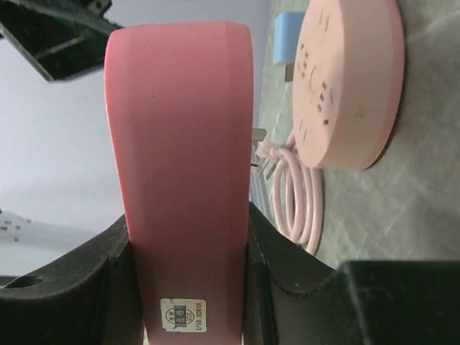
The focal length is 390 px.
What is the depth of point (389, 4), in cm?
18.3
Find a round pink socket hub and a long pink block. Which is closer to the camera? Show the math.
Round pink socket hub: at (350, 50), depth ≈ 17.5 cm
Long pink block: at (180, 65), depth ≈ 8.0 cm
Comparison: 8.0 < 17.5
Closer: long pink block
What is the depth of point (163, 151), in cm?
8.6
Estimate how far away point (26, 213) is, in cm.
82.7
